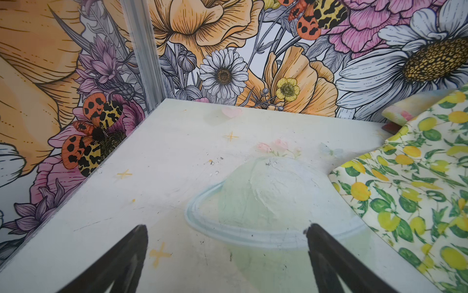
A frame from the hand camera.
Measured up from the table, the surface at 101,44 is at 13.7 cm.
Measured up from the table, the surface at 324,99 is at 2.5 cm.
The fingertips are 10.8 cm off the table.
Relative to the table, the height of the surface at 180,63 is 7.9 cm.
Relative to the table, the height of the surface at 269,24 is 16.7 cm.
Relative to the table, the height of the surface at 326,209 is 0.0 cm.
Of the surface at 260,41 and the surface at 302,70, the surface at 260,41 is higher.
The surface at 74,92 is 8.9 cm above the table.
